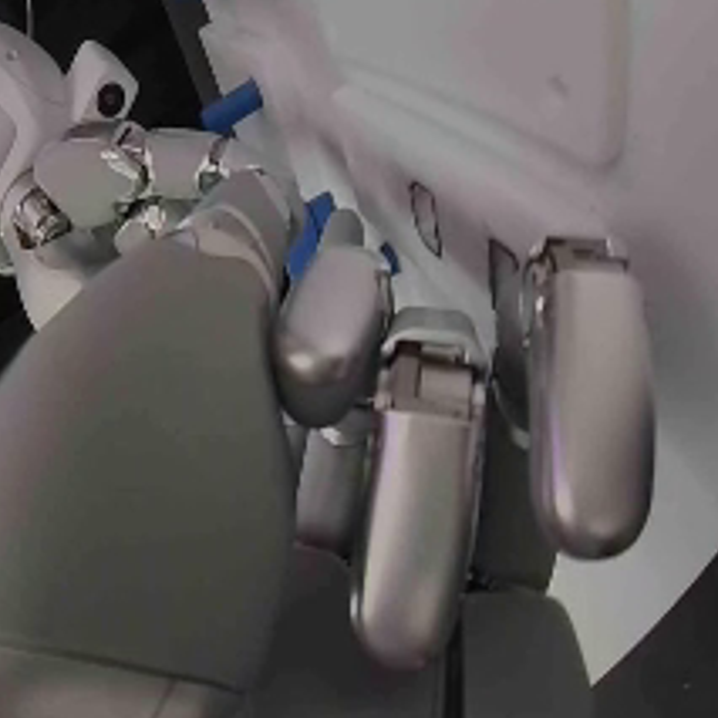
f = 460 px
Is point (311, 15) more than 9 centimetres from where the picture was taken? Reply YES or NO.

YES.

What distance is there between point (311, 15) and point (139, 58)?

51.9 centimetres.

distance point (281, 116) and point (436, 35)

14.8 centimetres.

